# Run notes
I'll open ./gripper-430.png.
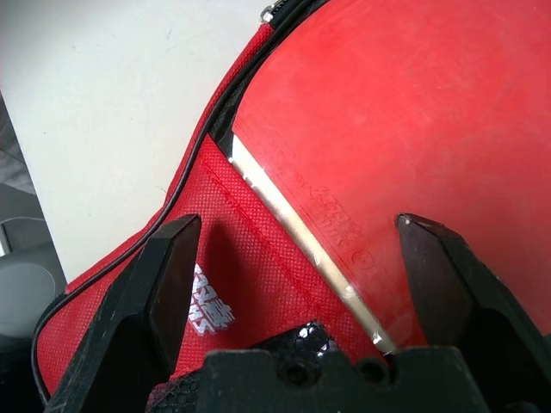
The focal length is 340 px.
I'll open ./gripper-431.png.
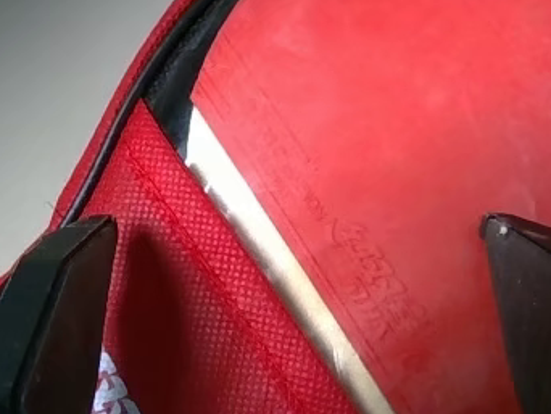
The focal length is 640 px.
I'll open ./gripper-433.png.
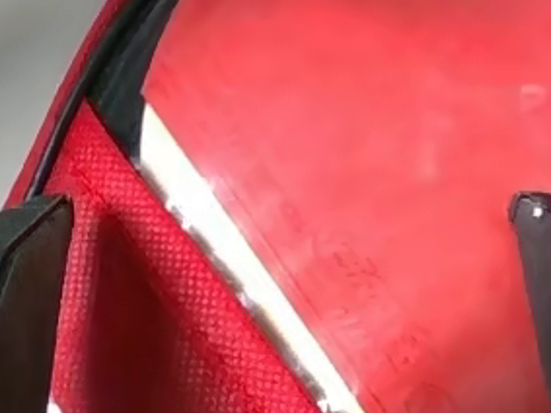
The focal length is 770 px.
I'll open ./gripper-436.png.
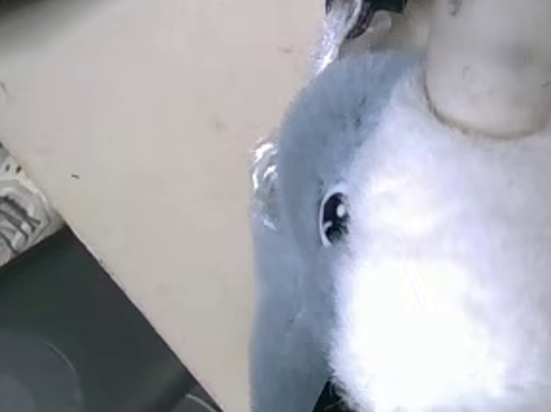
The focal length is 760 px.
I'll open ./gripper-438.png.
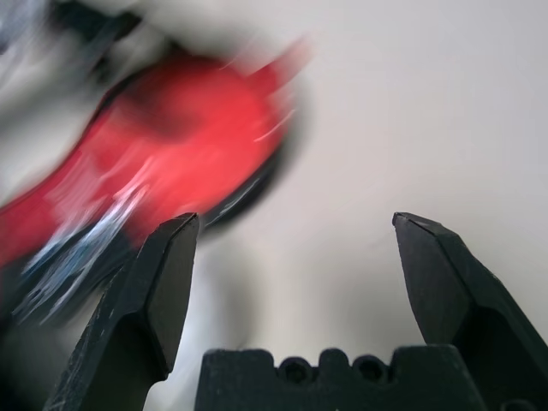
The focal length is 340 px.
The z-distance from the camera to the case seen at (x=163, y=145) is 295 millimetres.
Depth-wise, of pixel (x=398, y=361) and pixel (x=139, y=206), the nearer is pixel (x=398, y=361).
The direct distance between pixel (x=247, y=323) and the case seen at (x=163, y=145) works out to 166 millimetres.
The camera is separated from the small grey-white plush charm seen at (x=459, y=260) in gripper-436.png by 73 millimetres.
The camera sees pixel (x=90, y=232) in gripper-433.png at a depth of 136 millimetres.
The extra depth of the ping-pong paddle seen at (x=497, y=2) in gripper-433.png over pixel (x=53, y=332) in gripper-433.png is 21 millimetres.
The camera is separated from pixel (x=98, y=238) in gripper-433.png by 136 millimetres.
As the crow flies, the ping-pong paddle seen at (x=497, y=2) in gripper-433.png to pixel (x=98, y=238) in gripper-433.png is 81 millimetres.
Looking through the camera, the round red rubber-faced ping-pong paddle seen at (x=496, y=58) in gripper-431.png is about 128 millimetres away.
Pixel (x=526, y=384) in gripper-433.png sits 124 millimetres from the camera.
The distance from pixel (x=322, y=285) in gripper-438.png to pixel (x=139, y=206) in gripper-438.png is 162 millimetres.
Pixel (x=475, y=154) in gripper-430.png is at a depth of 122 millimetres.
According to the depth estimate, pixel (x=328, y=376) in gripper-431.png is 123 millimetres from the camera.
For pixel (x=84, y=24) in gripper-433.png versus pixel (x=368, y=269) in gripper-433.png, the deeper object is pixel (x=84, y=24) in gripper-433.png.
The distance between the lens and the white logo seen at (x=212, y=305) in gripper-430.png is 137 millimetres.
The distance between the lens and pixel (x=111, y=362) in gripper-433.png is 132 millimetres.
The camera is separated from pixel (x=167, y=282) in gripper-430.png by 88 millimetres.
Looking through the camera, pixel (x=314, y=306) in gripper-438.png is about 255 millimetres away.
